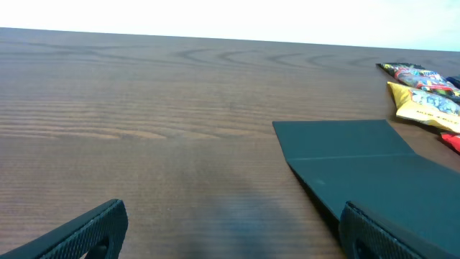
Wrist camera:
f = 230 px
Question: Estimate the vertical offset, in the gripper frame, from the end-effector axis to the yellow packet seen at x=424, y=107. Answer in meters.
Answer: 0.058 m down.

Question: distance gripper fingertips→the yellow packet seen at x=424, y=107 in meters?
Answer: 0.417 m.

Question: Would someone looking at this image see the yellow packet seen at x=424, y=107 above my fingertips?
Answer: Yes.

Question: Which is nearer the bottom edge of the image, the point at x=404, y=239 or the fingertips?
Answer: The point at x=404, y=239.

